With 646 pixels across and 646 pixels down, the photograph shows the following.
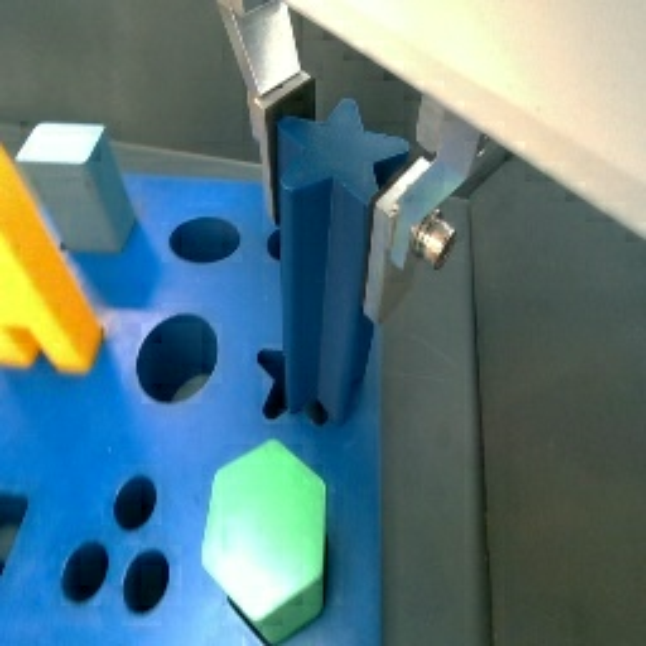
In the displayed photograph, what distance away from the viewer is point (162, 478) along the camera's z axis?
0.181 metres

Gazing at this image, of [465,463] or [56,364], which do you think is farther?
[465,463]

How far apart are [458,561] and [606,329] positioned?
0.118m

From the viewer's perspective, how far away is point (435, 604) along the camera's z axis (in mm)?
200

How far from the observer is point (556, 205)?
250 millimetres

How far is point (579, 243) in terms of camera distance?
22.7 centimetres

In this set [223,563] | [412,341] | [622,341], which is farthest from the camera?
[412,341]

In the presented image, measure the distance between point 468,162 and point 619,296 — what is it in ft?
0.522

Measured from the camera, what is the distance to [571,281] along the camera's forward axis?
22.4cm

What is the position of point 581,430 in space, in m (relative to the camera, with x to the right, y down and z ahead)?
(0.130, 0.039, 0.190)

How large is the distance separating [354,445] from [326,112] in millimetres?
228

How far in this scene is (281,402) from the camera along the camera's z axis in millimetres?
216

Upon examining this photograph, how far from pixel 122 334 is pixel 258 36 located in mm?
149

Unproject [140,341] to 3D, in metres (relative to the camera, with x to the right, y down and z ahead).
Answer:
(-0.096, 0.008, 0.215)

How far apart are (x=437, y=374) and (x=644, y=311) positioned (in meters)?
0.111

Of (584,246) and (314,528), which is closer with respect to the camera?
(314,528)

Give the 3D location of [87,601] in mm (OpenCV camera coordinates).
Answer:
(-93, 85, 158)

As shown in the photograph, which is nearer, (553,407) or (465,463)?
(553,407)

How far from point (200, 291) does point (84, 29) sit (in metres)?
0.240

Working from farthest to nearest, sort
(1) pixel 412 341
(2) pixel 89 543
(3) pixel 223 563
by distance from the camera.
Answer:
(1) pixel 412 341, (2) pixel 89 543, (3) pixel 223 563

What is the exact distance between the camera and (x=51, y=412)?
7.73 inches

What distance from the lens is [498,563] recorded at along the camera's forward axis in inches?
7.82

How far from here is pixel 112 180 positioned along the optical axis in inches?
9.07
